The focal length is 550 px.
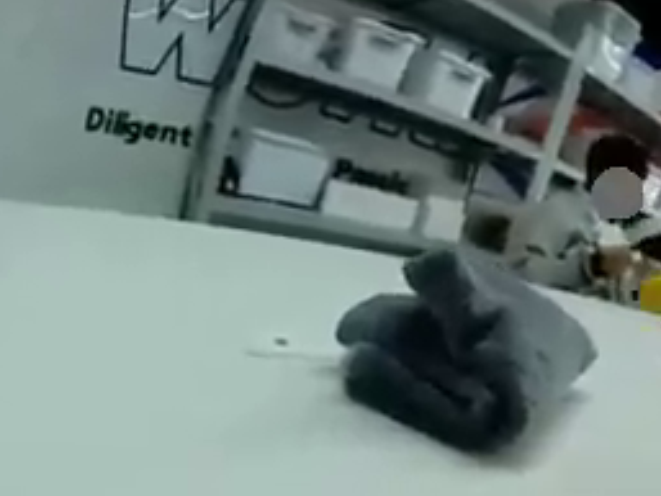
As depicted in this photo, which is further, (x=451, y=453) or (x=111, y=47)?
(x=111, y=47)

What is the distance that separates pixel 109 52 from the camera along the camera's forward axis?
226.3 centimetres

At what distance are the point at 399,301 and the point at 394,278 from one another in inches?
20.05

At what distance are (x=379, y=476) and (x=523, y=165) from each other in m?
3.082

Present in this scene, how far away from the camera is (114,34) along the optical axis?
2.247 meters

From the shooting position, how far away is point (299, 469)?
9.05 inches

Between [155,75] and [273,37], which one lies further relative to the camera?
[155,75]

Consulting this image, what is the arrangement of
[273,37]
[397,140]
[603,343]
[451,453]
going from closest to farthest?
[451,453]
[603,343]
[273,37]
[397,140]

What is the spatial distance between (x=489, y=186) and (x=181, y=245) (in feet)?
8.808

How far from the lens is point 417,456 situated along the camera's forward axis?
0.261 meters

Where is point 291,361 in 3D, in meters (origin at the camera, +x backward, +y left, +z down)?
(-0.369, 0.028, 0.075)

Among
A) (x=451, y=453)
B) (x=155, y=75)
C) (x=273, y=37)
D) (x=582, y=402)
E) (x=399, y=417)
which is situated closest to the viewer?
(x=451, y=453)

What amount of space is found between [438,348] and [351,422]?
6.4 cm

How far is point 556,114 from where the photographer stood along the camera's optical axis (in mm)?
2451

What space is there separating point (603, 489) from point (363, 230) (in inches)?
86.95

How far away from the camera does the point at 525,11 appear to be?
9.888 feet

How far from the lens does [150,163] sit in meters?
2.465

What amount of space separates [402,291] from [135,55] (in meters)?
2.130

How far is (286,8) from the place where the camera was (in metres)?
2.088

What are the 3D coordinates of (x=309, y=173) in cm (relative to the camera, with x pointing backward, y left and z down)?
(-238.5, 10.1, -32.3)

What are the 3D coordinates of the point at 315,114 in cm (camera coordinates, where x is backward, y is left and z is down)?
(-271.5, 10.9, -66.8)

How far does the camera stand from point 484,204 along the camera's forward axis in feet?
9.893

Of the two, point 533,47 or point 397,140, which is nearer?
point 533,47
